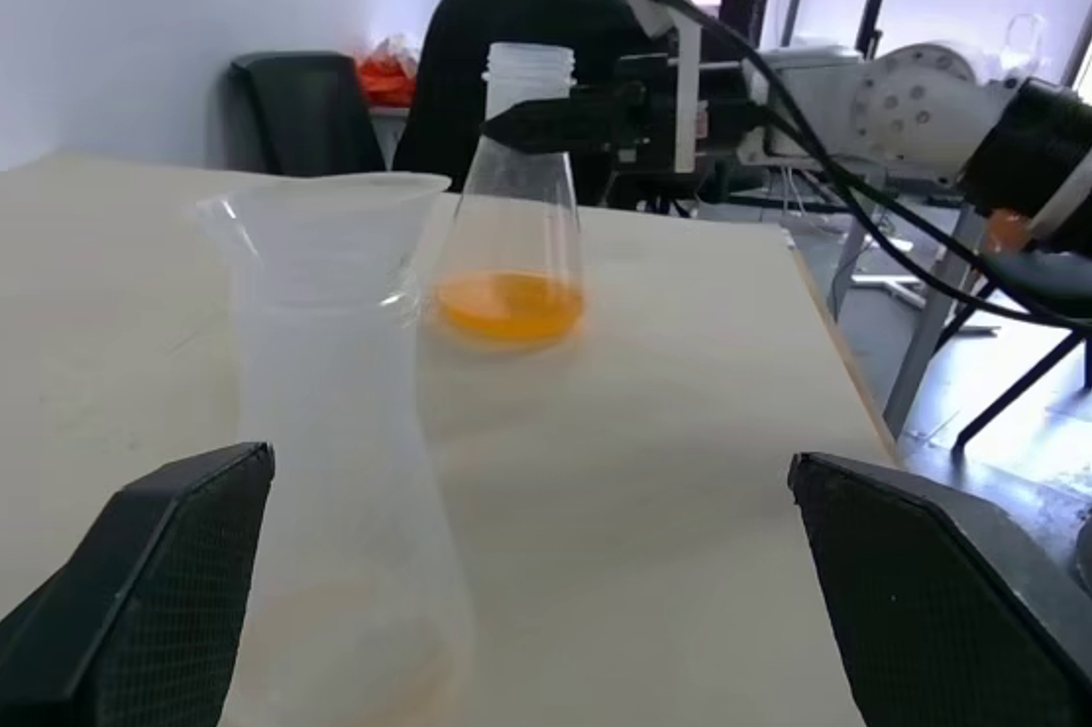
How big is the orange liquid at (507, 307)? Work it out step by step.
Physical size ≈ 8.1 cm
Edges: (438, 307), (582, 307)
Apparent size = 582 - 438 = 144 px
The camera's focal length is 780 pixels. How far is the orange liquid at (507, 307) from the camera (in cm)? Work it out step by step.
Distance from the camera = focal length · physical size / apparent size = 780 · 8.1 / 144 = 43.9 cm
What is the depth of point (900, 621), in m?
0.076
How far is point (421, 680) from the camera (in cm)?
23.5
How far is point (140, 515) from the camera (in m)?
0.072
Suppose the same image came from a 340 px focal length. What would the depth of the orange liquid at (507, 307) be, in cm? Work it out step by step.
Distance from the camera = focal length · physical size / apparent size = 340 · 8.1 / 144 = 19.1 cm
